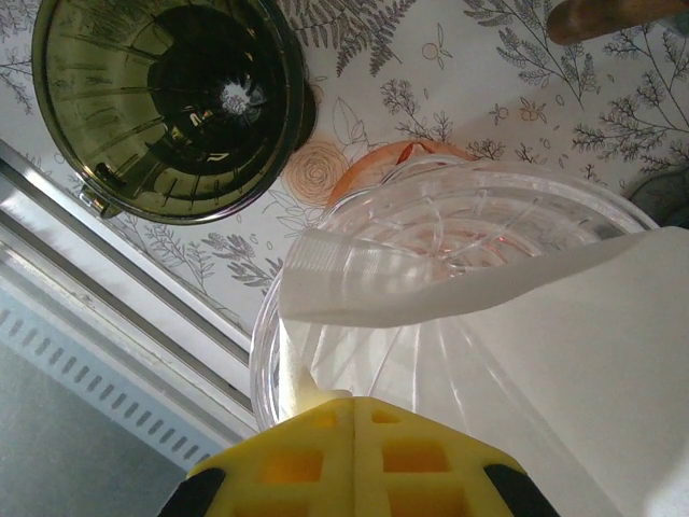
Q: Which of the two, point [19, 162] or point [299, 72], is further from the camera?
A: Point [19, 162].
Q: What's the depth of point [112, 360] in this frame? Report lengths in centimetres.
A: Roughly 29.8 cm.
Q: Compute the depth of point [319, 109] in camera coordinates. Report lengths in centimetres.
A: Roughly 23.7 cm.
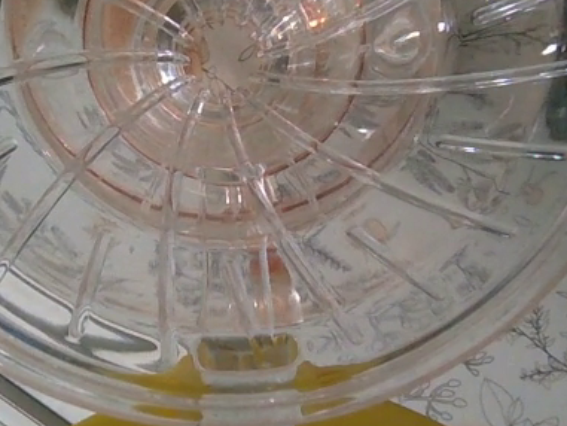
Q: Which of the two, point [69, 423] or point [296, 97], is further from the camera?
A: Point [69, 423].
Q: What's the depth of point [286, 69] in this frame? Report lengths in centimetres.
A: Roughly 12.4 cm.
Q: Compute the depth of point [26, 402] in camera coordinates. Report lengths in centimetres.
A: Roughly 25.3 cm.
